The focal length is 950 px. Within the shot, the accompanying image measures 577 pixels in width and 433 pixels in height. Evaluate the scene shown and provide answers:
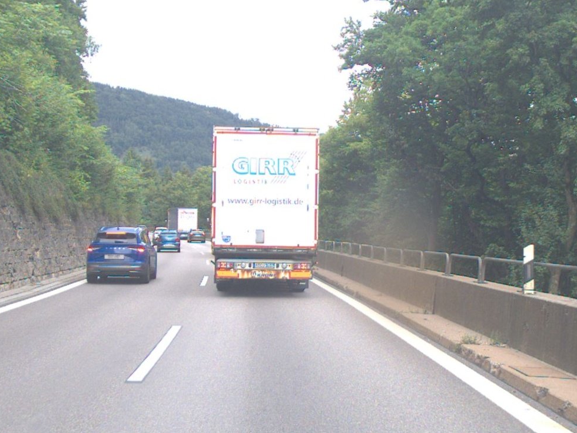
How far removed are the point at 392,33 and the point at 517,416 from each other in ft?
106

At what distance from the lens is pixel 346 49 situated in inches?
1865

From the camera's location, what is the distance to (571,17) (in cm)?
2482

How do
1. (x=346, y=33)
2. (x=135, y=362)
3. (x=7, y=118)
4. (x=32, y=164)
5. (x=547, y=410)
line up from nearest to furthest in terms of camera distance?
(x=547, y=410) < (x=135, y=362) < (x=7, y=118) < (x=32, y=164) < (x=346, y=33)

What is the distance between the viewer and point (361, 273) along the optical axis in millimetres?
28741

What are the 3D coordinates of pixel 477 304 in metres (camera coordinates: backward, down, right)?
(-14.89, 1.32, 2.96)

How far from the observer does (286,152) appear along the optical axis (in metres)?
22.2

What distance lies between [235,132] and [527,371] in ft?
43.5

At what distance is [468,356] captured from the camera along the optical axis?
40.4ft

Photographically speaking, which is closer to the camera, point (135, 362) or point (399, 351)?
point (135, 362)

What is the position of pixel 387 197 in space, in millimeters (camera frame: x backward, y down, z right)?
(-51707, -965, 5351)

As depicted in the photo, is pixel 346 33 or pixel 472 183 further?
pixel 346 33

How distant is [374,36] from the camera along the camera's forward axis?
127 feet

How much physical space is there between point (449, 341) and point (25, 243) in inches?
623

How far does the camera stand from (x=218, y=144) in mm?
22110

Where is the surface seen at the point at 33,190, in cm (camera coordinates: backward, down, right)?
(-2826, -74, -757)

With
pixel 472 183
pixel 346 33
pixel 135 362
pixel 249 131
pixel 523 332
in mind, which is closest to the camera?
pixel 135 362

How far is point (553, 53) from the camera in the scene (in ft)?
93.2

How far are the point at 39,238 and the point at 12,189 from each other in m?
2.71

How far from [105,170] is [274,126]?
1010 inches

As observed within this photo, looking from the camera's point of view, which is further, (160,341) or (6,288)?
(6,288)

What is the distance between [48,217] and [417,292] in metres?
14.7

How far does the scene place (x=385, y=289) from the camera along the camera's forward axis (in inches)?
946
